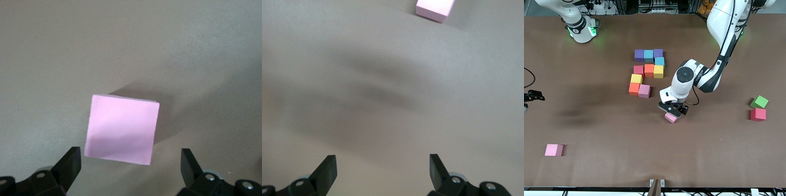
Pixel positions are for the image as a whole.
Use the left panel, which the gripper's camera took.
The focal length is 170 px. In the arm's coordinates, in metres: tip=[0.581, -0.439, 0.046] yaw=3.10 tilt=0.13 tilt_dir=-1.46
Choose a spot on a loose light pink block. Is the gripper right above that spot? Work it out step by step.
Loose light pink block: at (121, 129)
Spot straight below the gripper: (131, 156)
Offset right in the image ≈ -0.007 m
Offset up in the image ≈ 0.028 m
Image right, in the arm's axes = (cos(yaw), sin(yaw)) = (cos(3.10), sin(3.10)) = (-0.999, 0.042)
Image up, in the arm's axes = (-sin(yaw), cos(yaw)) = (-0.042, -0.999)
Move = offset right × image right + offset up × image up = -0.007 × (-0.999, 0.042) + 0.028 × (-0.042, -0.999) = (0.006, -0.028) m
Goal = tip + move = (0.581, -0.439) + (0.006, -0.028) = (0.587, -0.467) m
Length of the move = √(0.006² + (-0.028)²) = 0.029 m
Lined up (within 0.02 m)? 0.029 ≥ 0.02, so no
